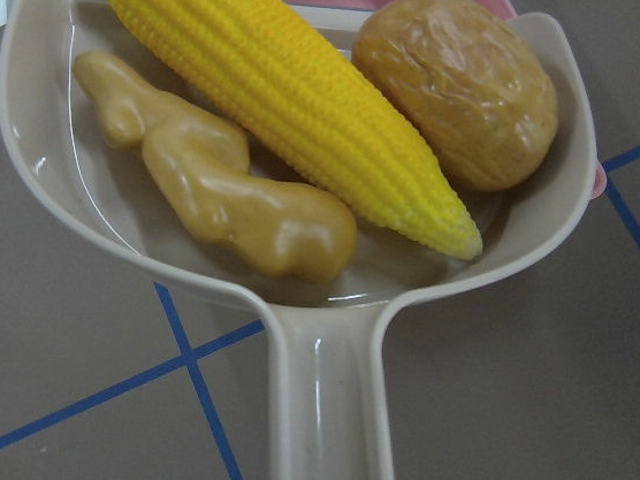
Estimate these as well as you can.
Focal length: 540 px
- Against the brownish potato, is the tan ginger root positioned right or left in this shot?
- Left
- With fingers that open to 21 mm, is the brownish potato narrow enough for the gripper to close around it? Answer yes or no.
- No
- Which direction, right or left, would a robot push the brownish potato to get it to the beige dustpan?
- Left
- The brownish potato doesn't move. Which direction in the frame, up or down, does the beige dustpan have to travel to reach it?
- Up
